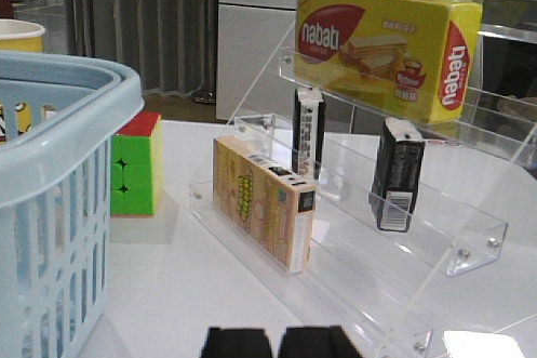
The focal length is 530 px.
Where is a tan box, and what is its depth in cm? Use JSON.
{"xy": [260, 202], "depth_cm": 49.0}
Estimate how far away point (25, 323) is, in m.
0.268
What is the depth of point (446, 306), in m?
0.459
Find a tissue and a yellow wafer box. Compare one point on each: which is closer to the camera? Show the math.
Tissue: pixel (400, 175), depth ≈ 38.8 cm
Yellow wafer box: pixel (388, 48), depth ≈ 44.4 cm
Comparison: 38.8 < 44.4
Answer: tissue
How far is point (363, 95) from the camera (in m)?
0.481
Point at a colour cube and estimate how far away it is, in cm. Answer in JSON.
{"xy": [135, 166], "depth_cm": 54.0}
